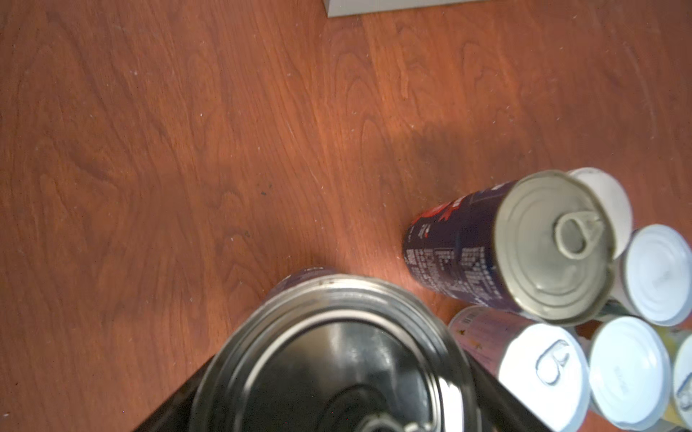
Which is nearest the camera out of the spot at pixel (72, 162) and the spot at pixel (280, 377)?
a. the spot at pixel (72, 162)
b. the spot at pixel (280, 377)
b
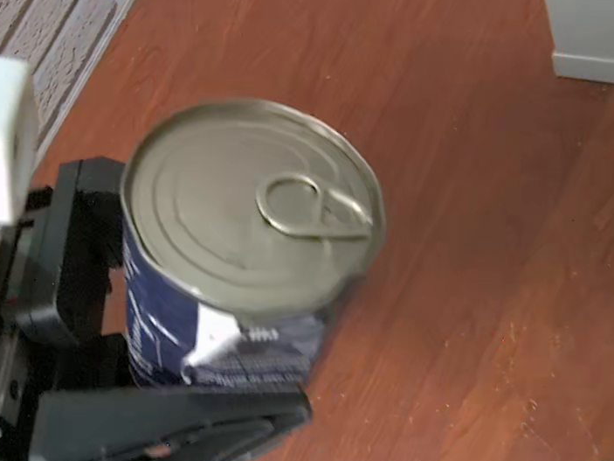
Which is nearest the camera out of the spot at pixel (517, 352) and the spot at pixel (207, 143)?
a. the spot at pixel (517, 352)
b. the spot at pixel (207, 143)
b
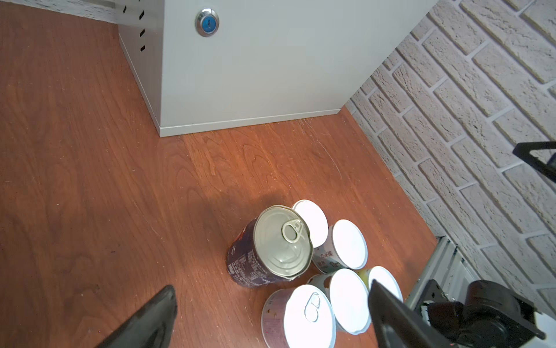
Which is nearest the camera out of the spot at pixel (309, 36) and the spot at pixel (419, 303)?
a. the spot at pixel (309, 36)
b. the spot at pixel (419, 303)
a
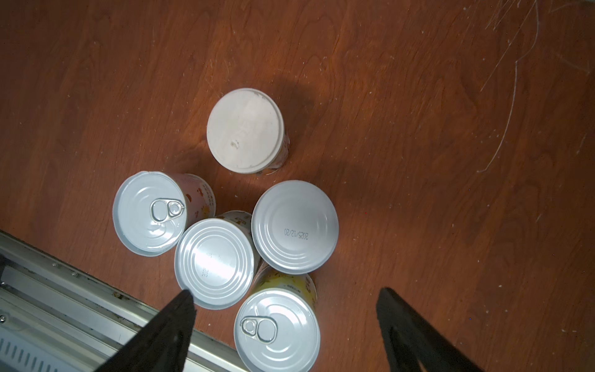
Which is nearest the camera out of the spot at pixel (290, 354) and the spot at pixel (165, 31)?
a. the spot at pixel (290, 354)
b. the spot at pixel (165, 31)
a
